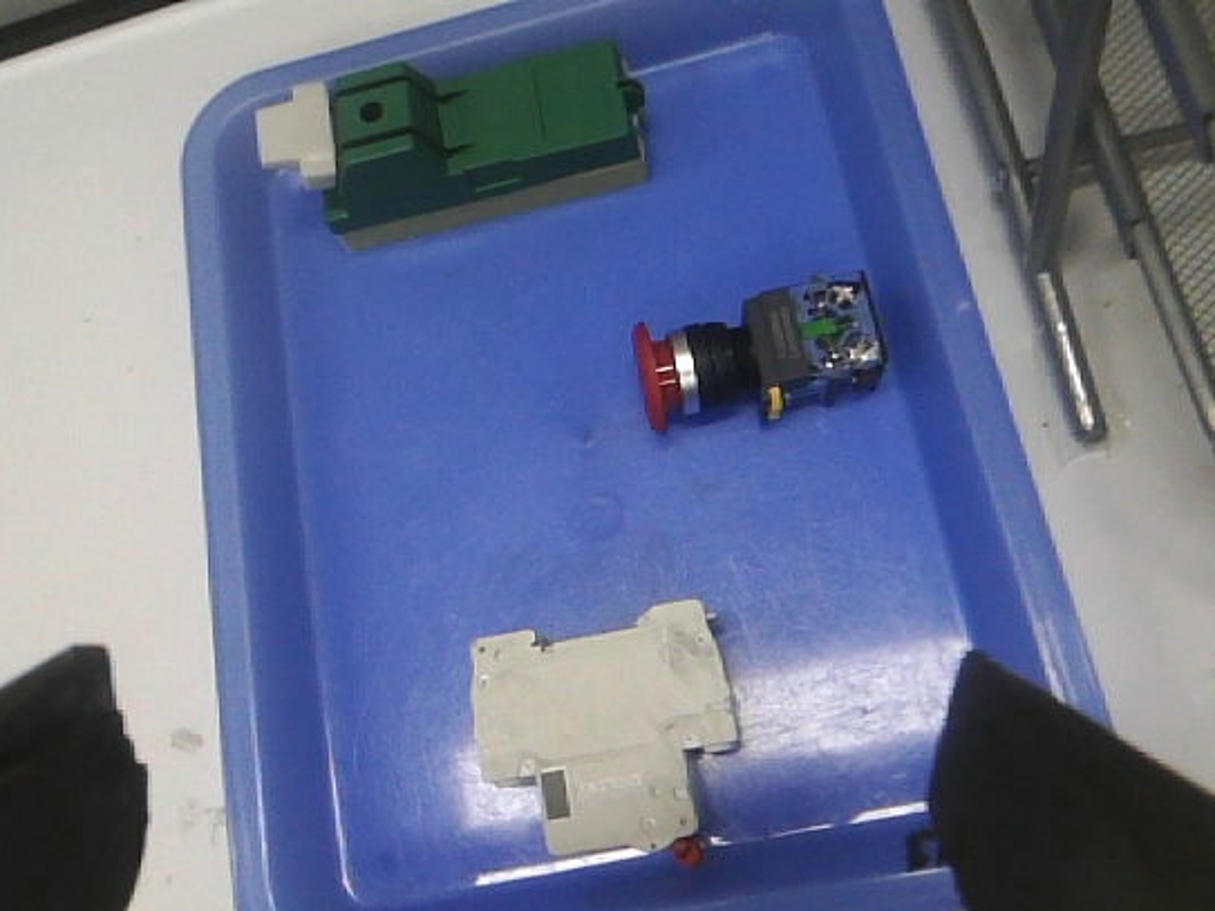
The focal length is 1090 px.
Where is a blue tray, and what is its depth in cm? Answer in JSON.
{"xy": [437, 468], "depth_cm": 38.7}
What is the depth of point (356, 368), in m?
0.405
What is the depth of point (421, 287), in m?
0.408
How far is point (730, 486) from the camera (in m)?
0.363
